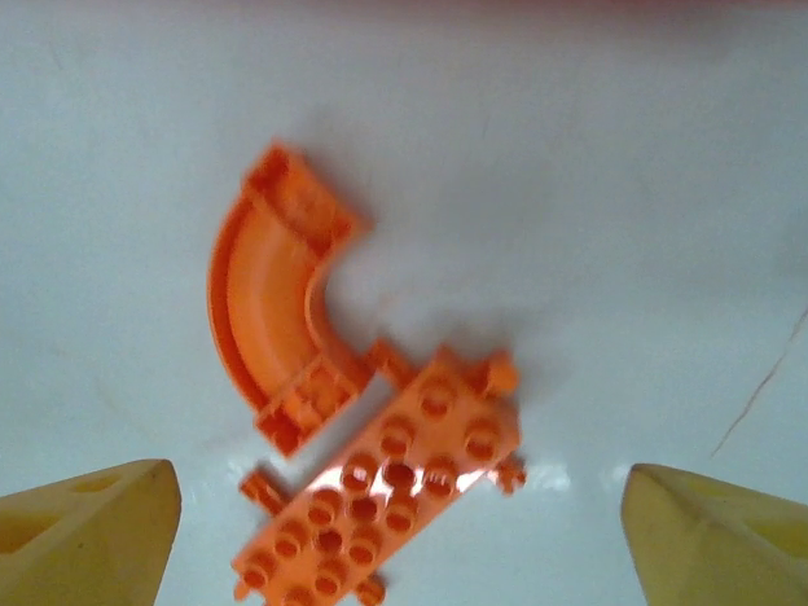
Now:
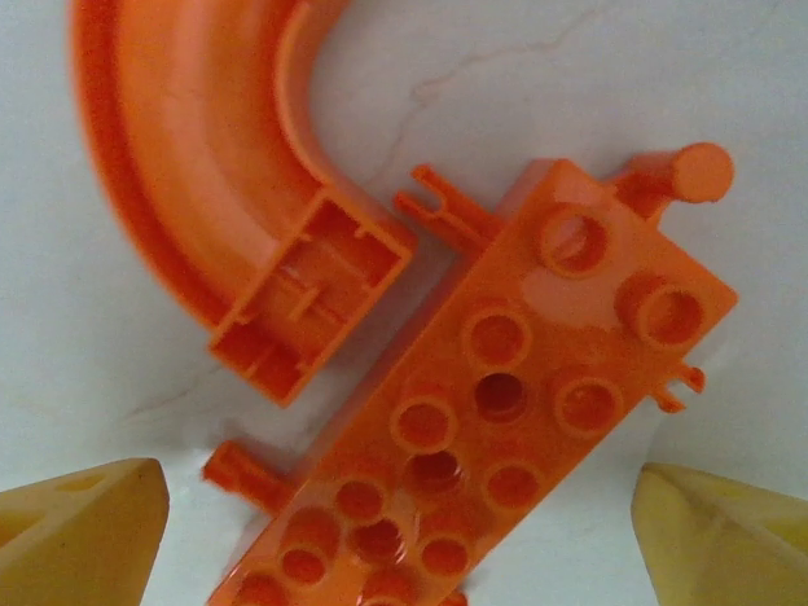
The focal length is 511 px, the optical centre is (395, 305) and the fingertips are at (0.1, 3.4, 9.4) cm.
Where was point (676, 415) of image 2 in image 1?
[507, 498]
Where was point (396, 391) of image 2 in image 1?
[346, 462]
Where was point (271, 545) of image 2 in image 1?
[270, 535]
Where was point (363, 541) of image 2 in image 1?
[320, 540]
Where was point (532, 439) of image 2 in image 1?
[410, 500]
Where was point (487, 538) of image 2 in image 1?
[385, 550]
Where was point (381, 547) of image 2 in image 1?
[330, 545]
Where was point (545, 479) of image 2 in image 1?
[415, 523]
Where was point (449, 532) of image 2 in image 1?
[364, 543]
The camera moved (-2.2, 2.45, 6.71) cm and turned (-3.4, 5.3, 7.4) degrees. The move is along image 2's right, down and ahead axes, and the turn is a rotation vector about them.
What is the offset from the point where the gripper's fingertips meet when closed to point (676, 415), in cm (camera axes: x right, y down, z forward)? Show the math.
Match in image 1: (507, 498)
Lens distortion: small
With the camera's turn undone = (507, 498) rotated by (3.4, -5.3, -7.4) degrees = (478, 449)
Shift in x = 478 - 676 = -198 px
Pixels from centre = 478 - 395 = 83 px
Depth = (focal length * move right - pixels from centre * move ahead) / shift = (511 * (-2.2) - 83 * 6.71) / (-198) = (-1124.2 - 556.93) / (-198) = -1681.13 / (-198) = 8.5 cm
Right of the camera = (x - centre x) * depth / focal length = (676 - 395) * 8.5 / 511 = 4.7 cm
Down from the camera = (y - centre y) * depth / focal length = (415 - 305) * 8.5 / 511 = 1.8 cm
From the fingertips = (right, down, depth) - fingertips = (4.7, 1.8, 8.5) - (0.1, 3.4, 9.4) = (4.6, -1.6, -0.9) cm
Would closing now pinch that exact spot? maybe
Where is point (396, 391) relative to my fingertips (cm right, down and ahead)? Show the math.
Match in image 1: (346, 462)
Lens distortion: small
With the camera's turn undone = (346, 462) rotated by (3.4, -5.3, -7.4) degrees = (318, 439)
Shift in x = 318 - 396 = -78 px
Pixels from centre = 318 - 395 = -77 px
Depth = (focal length * move right - pixels from centre * move ahead) / shift = (511 * (-2.2) - (-77) * 6.71) / (-78) = (-1124.2 - (-516.67)) / (-78) = -607.53 / (-78) = 7.8 cm
Right of the camera = (x - centre x) * depth / focal length = (396 - 395) * 7.8 / 511 = 0.0 cm
Down from the camera = (y - centre y) * depth / focal length = (391 - 305) * 7.8 / 511 = 1.3 cm
From the fingertips = (right, down, depth) - fingertips = (0.0, 1.3, 7.8) - (0.1, 3.4, 9.4) = (-0.1, -2.1, -1.6) cm
Would closing now pinch that exact spot? no
